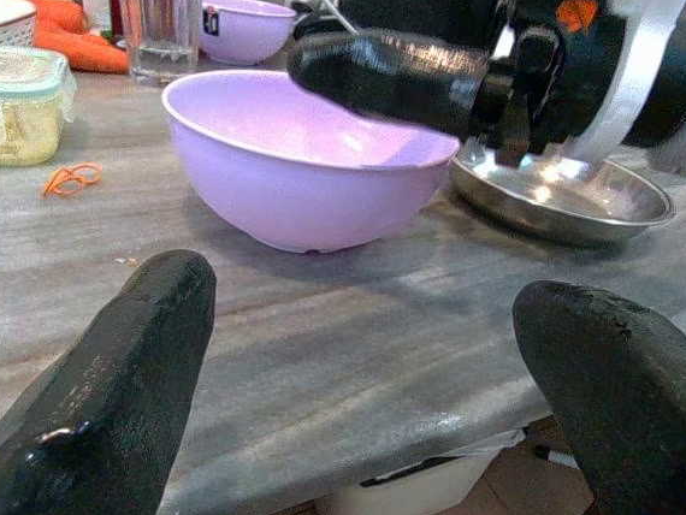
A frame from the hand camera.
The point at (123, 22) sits 432 mm from the camera.
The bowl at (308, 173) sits 185 mm from the camera.
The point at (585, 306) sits 85 mm from the camera.
